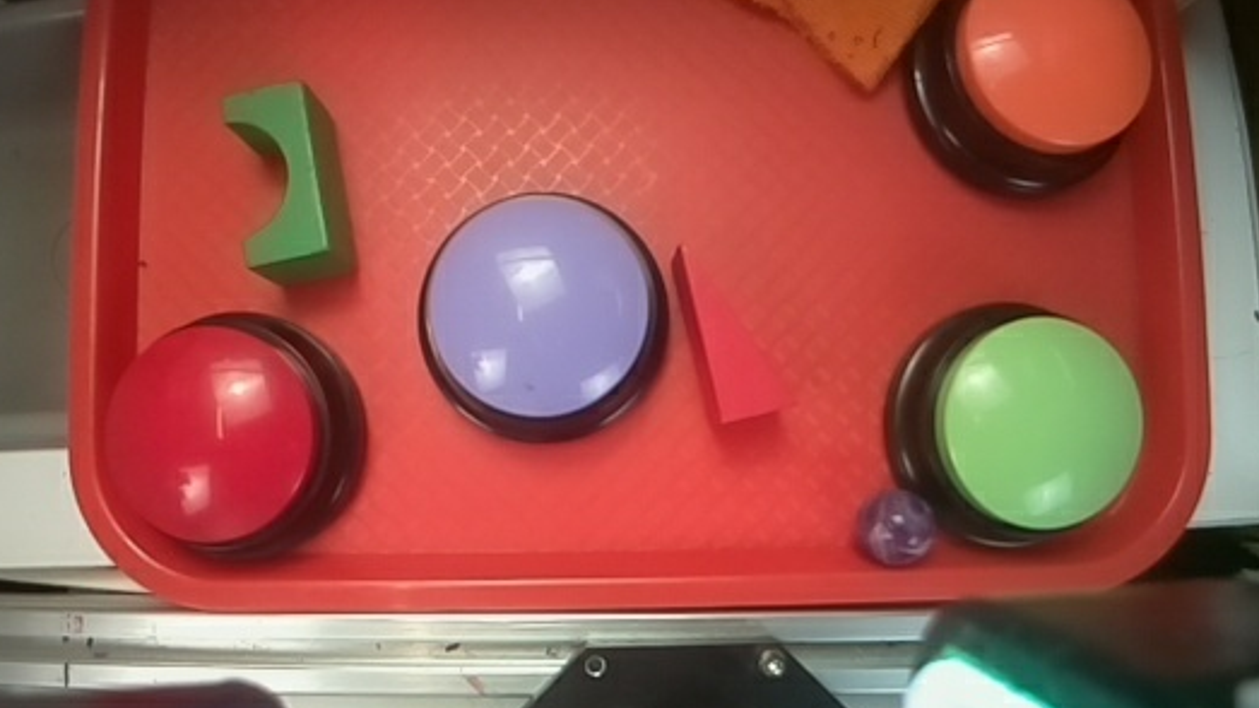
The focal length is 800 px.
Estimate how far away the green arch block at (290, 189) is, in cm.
26.7
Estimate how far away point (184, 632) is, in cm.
27.5
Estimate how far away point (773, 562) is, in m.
0.273
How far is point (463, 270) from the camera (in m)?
0.248
